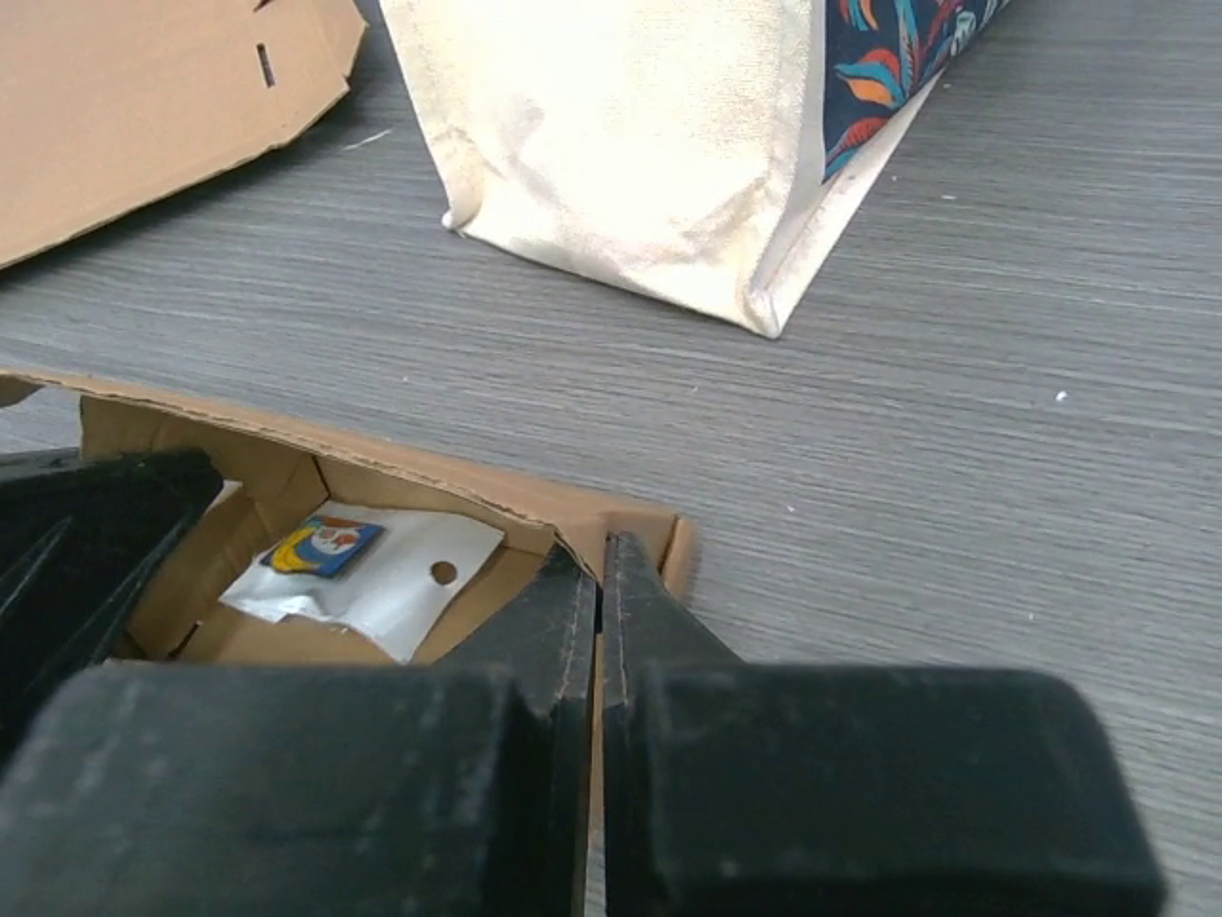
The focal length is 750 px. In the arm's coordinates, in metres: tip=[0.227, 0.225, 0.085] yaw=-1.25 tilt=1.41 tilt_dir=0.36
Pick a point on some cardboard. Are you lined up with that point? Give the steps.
Cardboard: pixel (134, 100)
Where the gripper would land if lowered straight down: (655, 651)
Offset right in the image ≈ -0.269 m
Offset up in the image ≈ 0.298 m
Image right, in the arm's axes = (cos(yaw), sin(yaw)) = (cos(-1.25), sin(-1.25)) = (0.315, -0.949)
Image up, in the arm's axes = (-sin(yaw), cos(yaw)) = (0.949, 0.315)
Move = offset right × image right + offset up × image up = -0.269 × (0.315, -0.949) + 0.298 × (0.949, 0.315) = (0.198, 0.349) m
New position = tip + move = (0.227, 0.225) + (0.198, 0.349) = (0.425, 0.574) m
Length of the move = √(0.198² + 0.349²) = 0.401 m
Lined up (within 0.02 m)? 0.401 ≥ 0.02, so no
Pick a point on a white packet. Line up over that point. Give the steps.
White packet: pixel (379, 574)
Where the gripper would land if lowered straight down: (655, 651)
Offset right in the image ≈ -0.077 m
Offset up in the image ≈ 0.019 m
Image right, in the arm's axes = (cos(yaw), sin(yaw)) = (cos(-1.25), sin(-1.25)) = (0.315, -0.949)
Image up, in the arm's axes = (-sin(yaw), cos(yaw)) = (0.949, 0.315)
Move = offset right × image right + offset up × image up = -0.077 × (0.315, -0.949) + 0.019 × (0.949, 0.315) = (-0.006, 0.079) m
New position = tip + move = (0.227, 0.225) + (-0.006, 0.079) = (0.221, 0.304) m
Length of the move = √((-0.006)² + 0.079²) = 0.079 m
Lined up to begin with (within 0.02 m)? 0.079 ≥ 0.02, so no
